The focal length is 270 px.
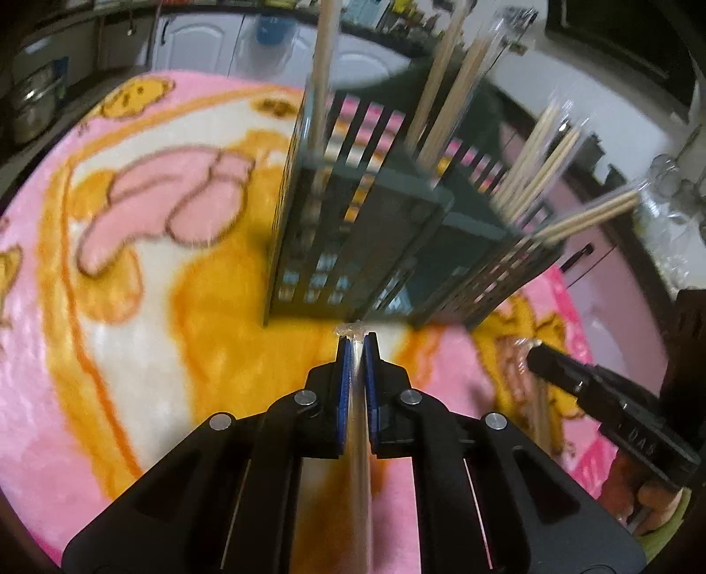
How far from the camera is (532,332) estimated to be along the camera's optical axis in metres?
0.261

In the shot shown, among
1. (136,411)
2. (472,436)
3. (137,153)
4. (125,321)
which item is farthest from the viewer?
(137,153)

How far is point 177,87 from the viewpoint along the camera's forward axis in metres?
0.297

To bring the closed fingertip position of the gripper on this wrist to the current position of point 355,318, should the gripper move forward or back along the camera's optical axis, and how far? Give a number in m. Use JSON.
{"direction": "forward", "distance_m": 0.043}

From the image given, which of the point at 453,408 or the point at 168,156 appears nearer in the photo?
the point at 453,408

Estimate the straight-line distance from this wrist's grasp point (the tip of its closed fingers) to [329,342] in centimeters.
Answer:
3.9

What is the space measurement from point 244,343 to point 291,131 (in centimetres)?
28.0

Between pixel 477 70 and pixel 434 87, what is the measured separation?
3.3cm

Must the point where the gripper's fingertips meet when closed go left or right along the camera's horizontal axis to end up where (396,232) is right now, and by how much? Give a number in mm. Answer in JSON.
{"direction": "right", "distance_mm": 19}

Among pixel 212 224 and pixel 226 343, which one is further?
pixel 212 224

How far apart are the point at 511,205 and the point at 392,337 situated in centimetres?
13.5

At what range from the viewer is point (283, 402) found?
7.5 centimetres

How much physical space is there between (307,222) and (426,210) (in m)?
0.049

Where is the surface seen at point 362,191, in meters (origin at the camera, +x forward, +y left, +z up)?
(0.096, -0.003, 0.033)

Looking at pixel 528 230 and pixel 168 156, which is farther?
pixel 168 156

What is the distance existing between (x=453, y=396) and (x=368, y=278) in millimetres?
113

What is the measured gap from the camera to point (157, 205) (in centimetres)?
17.1

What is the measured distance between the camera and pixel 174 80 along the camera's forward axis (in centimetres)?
30.2

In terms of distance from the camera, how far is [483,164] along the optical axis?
0.170 meters

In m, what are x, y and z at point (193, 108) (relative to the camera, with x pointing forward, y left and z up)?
(0.273, 0.221, 0.240)

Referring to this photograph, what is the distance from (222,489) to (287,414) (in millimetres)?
30

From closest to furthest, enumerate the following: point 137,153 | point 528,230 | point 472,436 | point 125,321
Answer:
point 472,436
point 125,321
point 528,230
point 137,153

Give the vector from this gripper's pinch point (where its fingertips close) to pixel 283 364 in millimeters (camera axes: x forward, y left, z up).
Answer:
(17, 40, -13)

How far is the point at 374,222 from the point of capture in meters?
0.110

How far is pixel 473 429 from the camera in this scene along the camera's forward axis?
0.067 m

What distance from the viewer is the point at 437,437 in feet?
0.198

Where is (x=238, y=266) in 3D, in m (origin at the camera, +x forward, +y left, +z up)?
(0.172, 0.077, 0.010)
